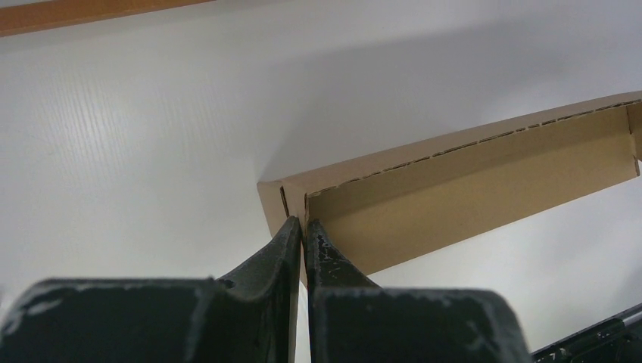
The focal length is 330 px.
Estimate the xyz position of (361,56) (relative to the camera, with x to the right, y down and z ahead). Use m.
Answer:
(0.048, -0.146, 0.374)

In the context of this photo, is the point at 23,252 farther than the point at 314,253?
Yes

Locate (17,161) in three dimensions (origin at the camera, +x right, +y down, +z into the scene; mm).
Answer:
(-275, -20, 294)

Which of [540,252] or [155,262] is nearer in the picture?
[155,262]

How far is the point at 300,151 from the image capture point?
1.171 ft

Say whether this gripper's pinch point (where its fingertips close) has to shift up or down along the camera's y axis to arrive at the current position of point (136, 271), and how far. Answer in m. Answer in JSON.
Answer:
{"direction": "down", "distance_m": 0.068}

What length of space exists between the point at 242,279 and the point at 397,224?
0.446ft

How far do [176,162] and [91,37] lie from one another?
141 mm

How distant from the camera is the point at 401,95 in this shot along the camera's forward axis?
15.20 inches

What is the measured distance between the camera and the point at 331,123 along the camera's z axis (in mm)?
365

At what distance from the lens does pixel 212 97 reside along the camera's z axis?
1.097 ft

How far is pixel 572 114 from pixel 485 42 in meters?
0.24

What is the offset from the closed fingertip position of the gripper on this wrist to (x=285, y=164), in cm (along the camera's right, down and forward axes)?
(-3.2, -3.8, 20.4)

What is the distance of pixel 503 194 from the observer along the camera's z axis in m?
0.21

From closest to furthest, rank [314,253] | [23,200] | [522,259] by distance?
[314,253], [23,200], [522,259]

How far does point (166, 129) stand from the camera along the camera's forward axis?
1.064ft

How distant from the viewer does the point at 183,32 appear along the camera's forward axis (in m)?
0.33

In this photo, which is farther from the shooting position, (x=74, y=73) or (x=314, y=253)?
(x=74, y=73)

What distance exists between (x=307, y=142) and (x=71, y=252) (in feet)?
0.83

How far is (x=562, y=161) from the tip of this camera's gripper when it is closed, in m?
0.19

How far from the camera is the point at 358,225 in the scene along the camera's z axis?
187 mm

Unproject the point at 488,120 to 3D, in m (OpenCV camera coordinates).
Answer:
(0.216, -0.081, 0.415)

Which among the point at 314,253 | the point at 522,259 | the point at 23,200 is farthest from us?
the point at 522,259

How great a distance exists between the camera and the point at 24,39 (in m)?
0.29

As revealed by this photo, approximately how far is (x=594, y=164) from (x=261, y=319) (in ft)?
0.88

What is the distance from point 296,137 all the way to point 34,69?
0.820 feet

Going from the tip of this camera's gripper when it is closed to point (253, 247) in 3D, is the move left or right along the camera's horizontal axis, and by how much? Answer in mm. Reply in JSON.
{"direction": "left", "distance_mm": 64}
